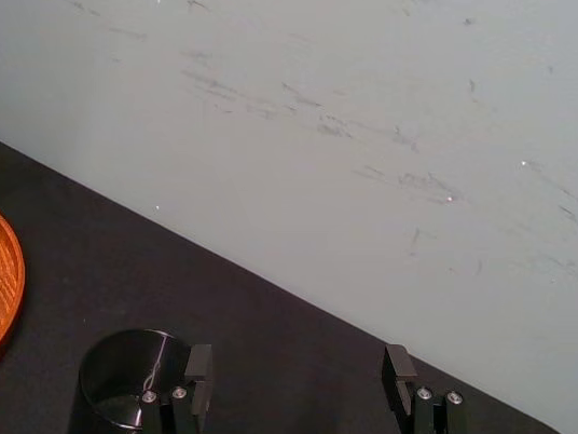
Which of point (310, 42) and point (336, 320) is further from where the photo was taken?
point (336, 320)

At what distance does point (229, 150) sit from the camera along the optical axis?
0.418m

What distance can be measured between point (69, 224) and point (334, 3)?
0.311m

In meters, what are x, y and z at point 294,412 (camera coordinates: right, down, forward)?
(0.004, 0.142, 0.302)

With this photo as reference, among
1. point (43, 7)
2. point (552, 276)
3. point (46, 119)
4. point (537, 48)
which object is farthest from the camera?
point (46, 119)

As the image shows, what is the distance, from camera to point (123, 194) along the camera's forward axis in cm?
47.0

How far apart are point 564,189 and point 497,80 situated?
0.104 m

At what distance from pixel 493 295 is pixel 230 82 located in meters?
0.312

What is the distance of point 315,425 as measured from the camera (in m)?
0.297

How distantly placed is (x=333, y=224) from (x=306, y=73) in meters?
0.139

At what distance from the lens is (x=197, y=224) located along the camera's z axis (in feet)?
1.485

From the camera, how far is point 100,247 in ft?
1.265

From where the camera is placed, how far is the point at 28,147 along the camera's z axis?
0.492 meters

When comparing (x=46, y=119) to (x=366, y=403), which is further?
(x=46, y=119)

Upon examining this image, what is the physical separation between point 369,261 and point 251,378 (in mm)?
162

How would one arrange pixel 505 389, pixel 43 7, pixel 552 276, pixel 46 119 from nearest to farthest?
pixel 552 276, pixel 505 389, pixel 43 7, pixel 46 119

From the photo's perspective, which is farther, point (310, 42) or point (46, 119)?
point (46, 119)

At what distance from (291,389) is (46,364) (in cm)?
17.0

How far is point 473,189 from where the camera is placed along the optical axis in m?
0.365

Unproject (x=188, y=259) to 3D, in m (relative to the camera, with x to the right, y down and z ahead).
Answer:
(-0.100, 0.042, 0.419)

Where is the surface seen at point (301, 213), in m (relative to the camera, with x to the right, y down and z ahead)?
(0.012, -0.004, 0.415)

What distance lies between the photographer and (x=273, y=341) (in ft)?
1.180

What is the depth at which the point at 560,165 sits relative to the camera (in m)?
0.341
